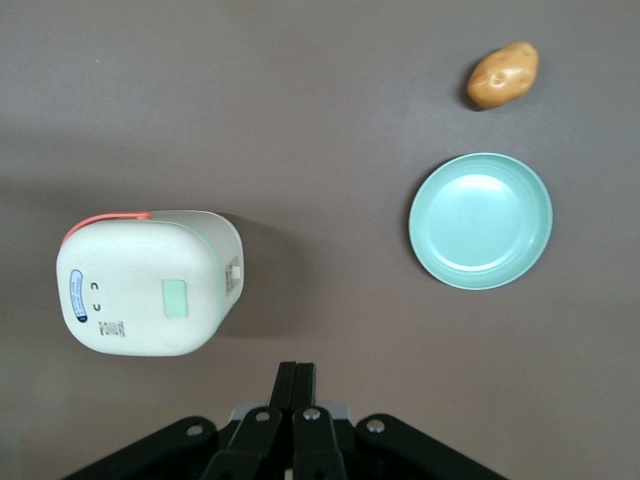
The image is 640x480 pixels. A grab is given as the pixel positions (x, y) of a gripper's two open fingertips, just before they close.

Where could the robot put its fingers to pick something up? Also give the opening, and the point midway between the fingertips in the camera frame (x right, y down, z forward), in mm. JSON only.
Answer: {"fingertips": [[486, 48], [513, 108]], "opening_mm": 86, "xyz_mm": [234, -216, 509]}

